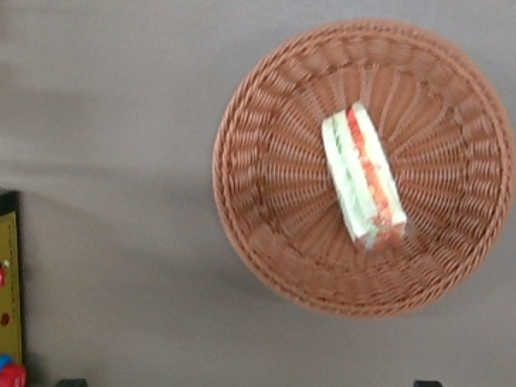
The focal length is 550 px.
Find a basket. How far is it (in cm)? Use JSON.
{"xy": [264, 221], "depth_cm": 58.6}
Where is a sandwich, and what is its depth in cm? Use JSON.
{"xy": [366, 172], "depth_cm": 49.4}
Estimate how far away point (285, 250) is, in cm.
59.2
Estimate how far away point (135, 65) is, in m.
0.579
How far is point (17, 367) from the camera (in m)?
0.615
